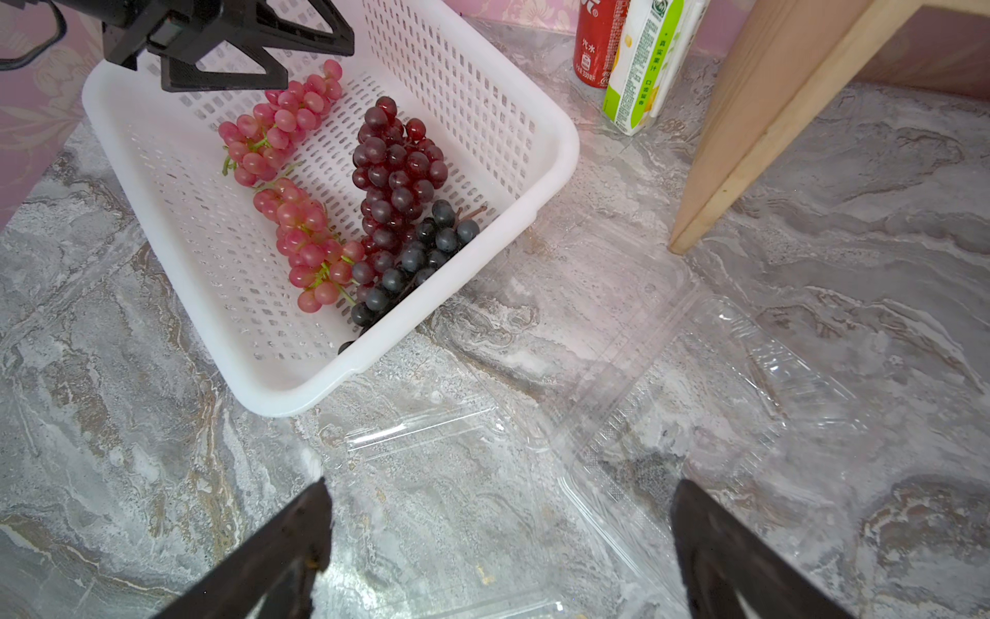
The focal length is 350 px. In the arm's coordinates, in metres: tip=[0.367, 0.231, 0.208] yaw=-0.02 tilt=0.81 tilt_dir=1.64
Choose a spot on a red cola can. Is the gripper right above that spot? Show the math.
Red cola can: at (596, 24)
Where the gripper would land: (517, 460)
Error right in the picture ≈ 0.074 m
Error up in the picture ≈ 0.336 m
Picture right, in the arm's axes = (cos(yaw), sin(yaw)) = (cos(-0.02), sin(-0.02)) = (1.000, -0.020)
Picture up, in the arm's axes = (-sin(yaw), cos(yaw)) = (0.020, 1.000)
Move = error right × picture right + error up × picture up = 0.074 × (1.000, -0.020) + 0.336 × (0.020, 1.000) = (0.081, 0.335) m
Target = tip + move = (0.367, 0.231) + (0.081, 0.335) = (0.448, 0.566) m
Length of the move = √(0.081² + 0.335²) = 0.345 m
Lined up (within 0.02 m)? 0.345 ≥ 0.02, so no
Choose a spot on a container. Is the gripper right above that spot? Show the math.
Container: at (661, 22)
Where the gripper would land: (517, 460)
Error right in the picture ≈ 0.108 m
Error up in the picture ≈ 0.277 m
Picture right, in the arm's axes = (cos(yaw), sin(yaw)) = (cos(-0.02), sin(-0.02)) = (1.000, -0.020)
Picture up, in the arm's axes = (-sin(yaw), cos(yaw)) = (0.020, 1.000)
Move = error right × picture right + error up × picture up = 0.108 × (1.000, -0.020) + 0.277 × (0.020, 1.000) = (0.114, 0.275) m
Target = tip + move = (0.367, 0.231) + (0.114, 0.275) = (0.481, 0.506) m
Length of the move = √(0.114² + 0.275²) = 0.298 m
Lined up (within 0.02 m)? 0.298 ≥ 0.02, so no
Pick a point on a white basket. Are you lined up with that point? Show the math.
White basket: at (503, 132)
Where the gripper would land: (517, 460)
Error right in the picture ≈ -0.008 m
Error up in the picture ≈ 0.237 m
Picture right, in the arm's axes = (cos(yaw), sin(yaw)) = (cos(-0.02), sin(-0.02)) = (1.000, -0.020)
Picture up, in the arm's axes = (-sin(yaw), cos(yaw)) = (0.020, 1.000)
Move = error right × picture right + error up × picture up = -0.008 × (1.000, -0.020) + 0.237 × (0.020, 1.000) = (-0.003, 0.237) m
Target = tip + move = (0.367, 0.231) + (-0.003, 0.237) = (0.364, 0.468) m
Length of the move = √((-0.003)² + 0.237²) = 0.237 m
Lined up (within 0.02 m)? 0.237 ≥ 0.02, so no
